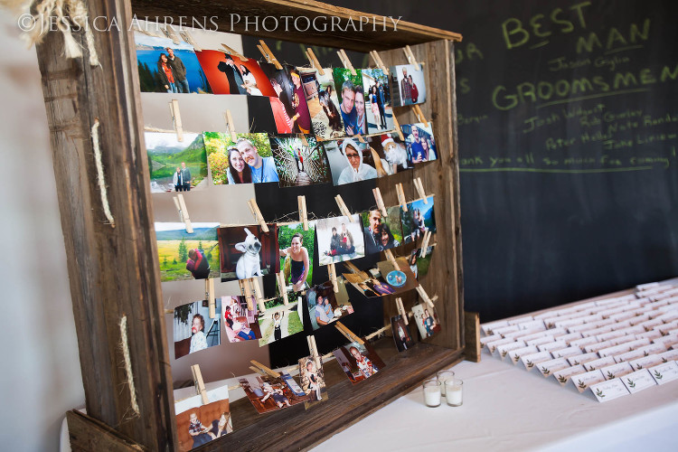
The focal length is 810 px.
- What would the wooden clothespin seen at (199, 383) measure tip to tip?
- Approximately 0.07 metres.
- please estimate depth for the wooden clothespin seen at (199, 383)
- Roughly 1.39 metres.
- Give me the depth of the photo of couple seen at (234, 74).
- It's roughly 1.41 metres from the lens.
- How long is the photo of couple seen at (234, 74) physically?
- Roughly 0.15 metres at its longest.
